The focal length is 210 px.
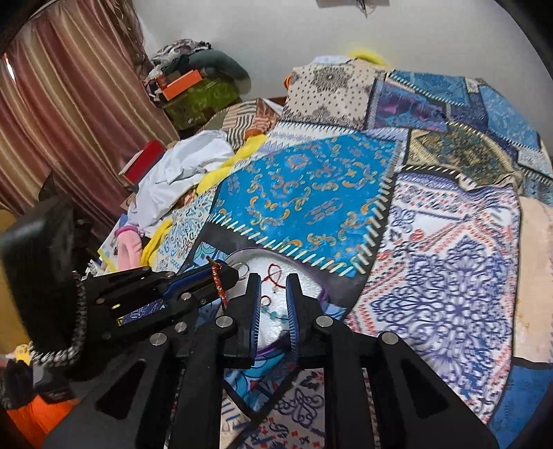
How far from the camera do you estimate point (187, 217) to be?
0.32 meters

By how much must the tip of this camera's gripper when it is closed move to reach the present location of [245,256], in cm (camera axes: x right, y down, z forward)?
(-2.4, -1.0, 7.7)

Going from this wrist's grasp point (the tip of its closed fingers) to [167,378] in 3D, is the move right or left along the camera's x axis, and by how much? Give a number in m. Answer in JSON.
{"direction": "left", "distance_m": 0.036}

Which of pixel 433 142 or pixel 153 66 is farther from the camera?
pixel 153 66

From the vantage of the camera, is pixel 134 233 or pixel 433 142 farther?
pixel 134 233

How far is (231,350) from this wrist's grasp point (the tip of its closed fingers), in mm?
64

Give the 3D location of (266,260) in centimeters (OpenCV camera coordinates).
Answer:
(-0.3, 3.0, 20.1)

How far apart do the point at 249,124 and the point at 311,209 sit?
787 millimetres

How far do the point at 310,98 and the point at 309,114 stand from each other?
47 mm

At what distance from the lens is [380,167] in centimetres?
24.4

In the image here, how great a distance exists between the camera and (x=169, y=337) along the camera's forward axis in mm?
68

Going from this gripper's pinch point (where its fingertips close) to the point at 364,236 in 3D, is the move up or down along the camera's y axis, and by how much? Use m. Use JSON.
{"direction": "up", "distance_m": 0.029}

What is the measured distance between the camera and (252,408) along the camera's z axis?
112 mm

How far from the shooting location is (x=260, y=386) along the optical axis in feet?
0.42

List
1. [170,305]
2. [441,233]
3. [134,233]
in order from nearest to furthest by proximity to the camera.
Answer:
[170,305]
[441,233]
[134,233]

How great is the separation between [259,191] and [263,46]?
144.5 cm

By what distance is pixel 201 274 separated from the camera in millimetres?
153

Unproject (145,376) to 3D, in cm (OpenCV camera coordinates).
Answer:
(-3.9, 4.7, 4.7)

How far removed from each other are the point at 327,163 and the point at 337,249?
13.2 cm

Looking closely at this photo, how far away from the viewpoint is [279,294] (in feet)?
0.58

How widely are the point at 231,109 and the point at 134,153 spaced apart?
100.5 cm

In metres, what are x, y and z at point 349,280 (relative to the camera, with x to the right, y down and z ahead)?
(0.074, 0.048, 0.183)

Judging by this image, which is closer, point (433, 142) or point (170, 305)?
point (170, 305)

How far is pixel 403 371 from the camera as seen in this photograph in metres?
0.05

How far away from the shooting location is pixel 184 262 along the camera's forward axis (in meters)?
0.28

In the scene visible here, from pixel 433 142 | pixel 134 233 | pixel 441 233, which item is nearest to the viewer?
pixel 441 233

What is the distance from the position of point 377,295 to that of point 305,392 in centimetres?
9.6
